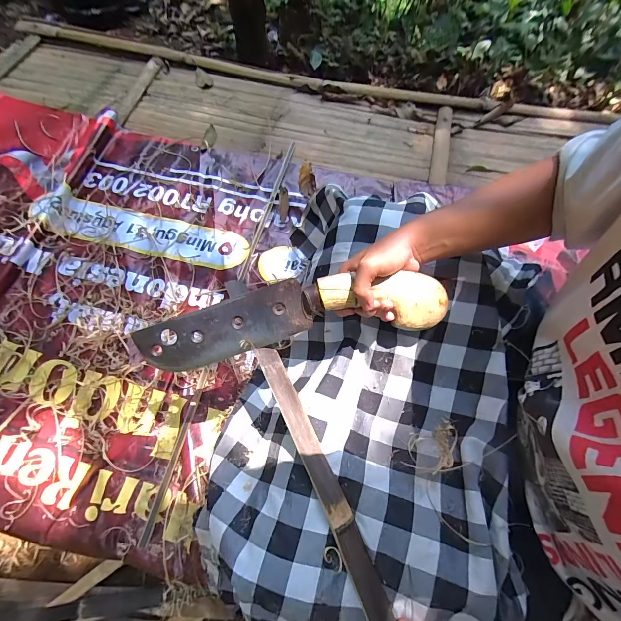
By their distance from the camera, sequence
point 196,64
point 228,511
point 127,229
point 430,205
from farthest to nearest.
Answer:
point 196,64 → point 127,229 → point 430,205 → point 228,511

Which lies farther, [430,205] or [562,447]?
[430,205]

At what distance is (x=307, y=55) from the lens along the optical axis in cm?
153.0

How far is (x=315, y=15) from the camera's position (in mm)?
1502

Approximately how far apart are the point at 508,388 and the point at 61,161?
1072mm

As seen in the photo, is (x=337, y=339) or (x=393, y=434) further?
(x=337, y=339)

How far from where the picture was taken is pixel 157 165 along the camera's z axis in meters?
0.79

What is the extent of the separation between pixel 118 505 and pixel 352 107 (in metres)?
1.05

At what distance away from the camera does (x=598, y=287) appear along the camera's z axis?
26.8 centimetres

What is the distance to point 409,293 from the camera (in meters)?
0.37

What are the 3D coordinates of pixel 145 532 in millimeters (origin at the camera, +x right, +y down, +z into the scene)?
(-256, 344, 480)

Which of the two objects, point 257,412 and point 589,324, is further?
point 257,412

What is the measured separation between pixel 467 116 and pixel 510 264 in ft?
1.96

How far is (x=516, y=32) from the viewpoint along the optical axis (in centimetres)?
163.7

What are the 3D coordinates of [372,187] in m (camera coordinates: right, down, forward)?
(0.150, -0.296, 0.743)

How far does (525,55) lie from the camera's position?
5.456 ft

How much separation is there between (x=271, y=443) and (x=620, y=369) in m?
0.36

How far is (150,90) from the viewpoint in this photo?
91.7 cm

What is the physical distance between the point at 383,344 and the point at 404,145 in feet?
2.10

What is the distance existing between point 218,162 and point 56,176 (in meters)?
0.39

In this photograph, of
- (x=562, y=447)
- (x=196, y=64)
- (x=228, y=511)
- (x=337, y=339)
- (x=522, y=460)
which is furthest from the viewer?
(x=196, y=64)

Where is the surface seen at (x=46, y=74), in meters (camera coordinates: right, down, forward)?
(-0.815, -0.729, 0.959)

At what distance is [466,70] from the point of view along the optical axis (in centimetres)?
155.2
